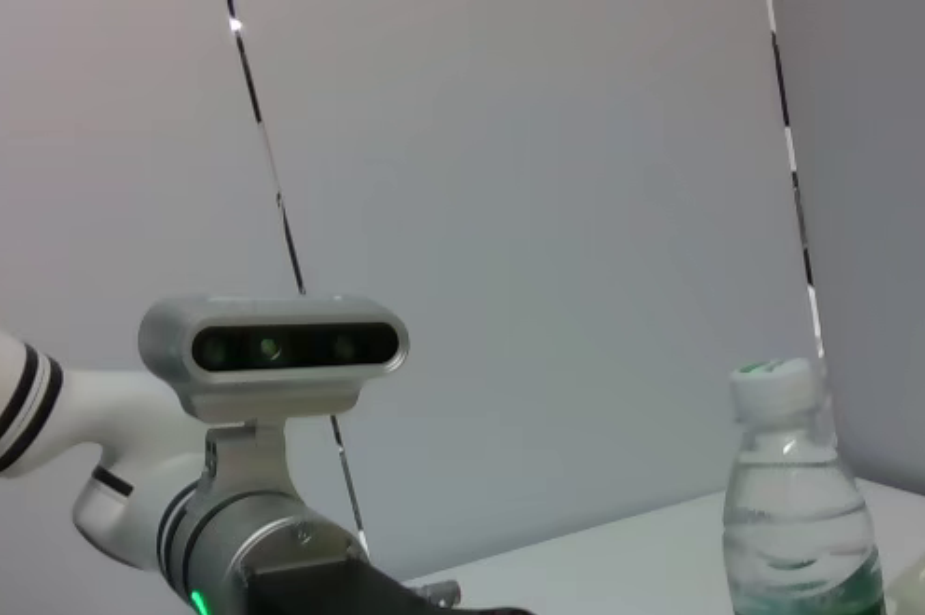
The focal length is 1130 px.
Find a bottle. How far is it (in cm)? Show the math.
Location: (799, 548)
Edge pixels: (731, 597), (878, 572)
Apparent size = sqrt((878 - 731)^2 + (597 - 572)^2) = 149 px
Real size: about 5.7 cm
Distance from the camera = focal length * real size / apparent size = 1130 * 5.7 / 149 = 43.2 cm
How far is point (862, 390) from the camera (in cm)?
89.9
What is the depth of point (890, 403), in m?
0.867
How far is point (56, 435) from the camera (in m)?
0.503
